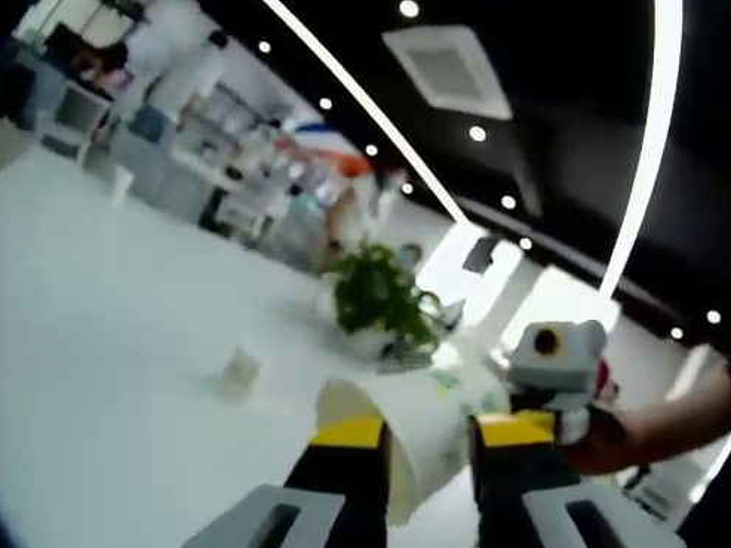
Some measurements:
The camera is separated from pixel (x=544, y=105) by 217 cm.
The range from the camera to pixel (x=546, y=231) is 428 cm.
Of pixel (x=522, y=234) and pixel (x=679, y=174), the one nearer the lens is pixel (x=679, y=174).
